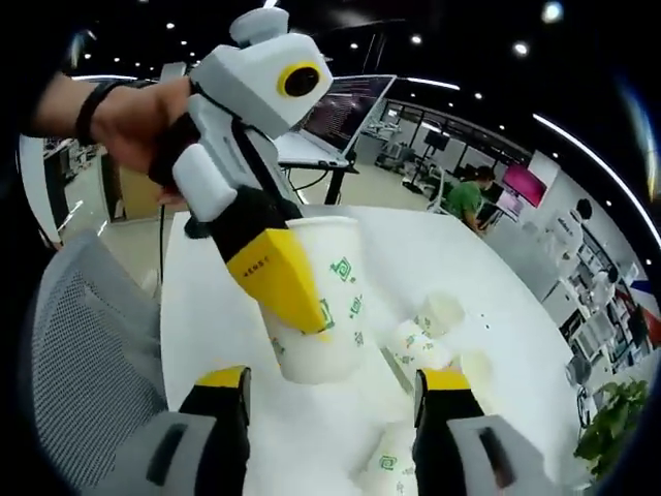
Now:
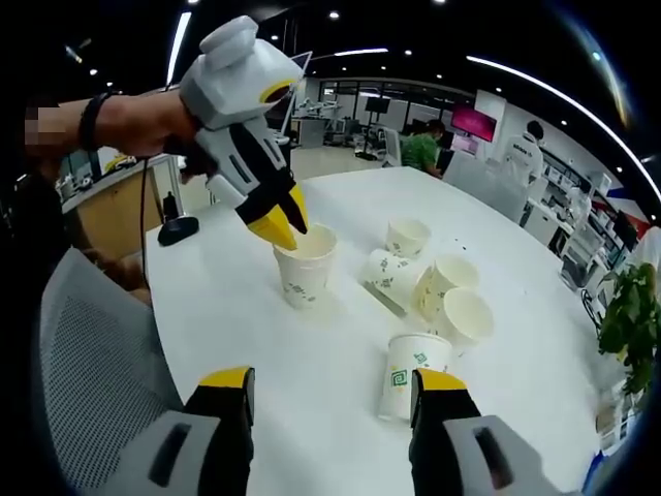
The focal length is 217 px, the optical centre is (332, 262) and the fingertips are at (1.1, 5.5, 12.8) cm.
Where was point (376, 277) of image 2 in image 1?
[398, 350]
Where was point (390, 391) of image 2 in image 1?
[376, 472]
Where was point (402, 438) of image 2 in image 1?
out of view
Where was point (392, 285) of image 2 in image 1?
[411, 364]
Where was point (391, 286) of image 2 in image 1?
[410, 364]
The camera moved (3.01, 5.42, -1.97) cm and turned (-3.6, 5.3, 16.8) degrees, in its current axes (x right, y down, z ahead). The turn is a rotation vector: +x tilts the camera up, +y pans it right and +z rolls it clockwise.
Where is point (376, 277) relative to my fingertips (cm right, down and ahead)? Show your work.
Match in image 1: (398, 350)
Lens distortion: too large to triangulate
Estimated depth ~ 29.8 cm
Right of the camera ~ 6.2 cm
Down from the camera ~ 2.1 cm
Offset = (right, down, depth) - fingertips = (6.2, 2.1, 29.8) - (1.1, 5.5, 12.8) = (5.1, -3.4, 17.0) cm
Between the fingers? no
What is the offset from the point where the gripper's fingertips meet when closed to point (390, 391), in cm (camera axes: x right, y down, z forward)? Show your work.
Match in image 1: (376, 472)
Lens distortion: too large to triangulate
Estimated depth ~ 16.6 cm
Right of the camera ~ 5.3 cm
Down from the camera ~ 11.7 cm
Offset = (right, down, depth) - fingertips = (5.3, 11.7, 16.6) - (1.1, 5.5, 12.8) = (4.2, 6.2, 3.8) cm
Between the fingers? no
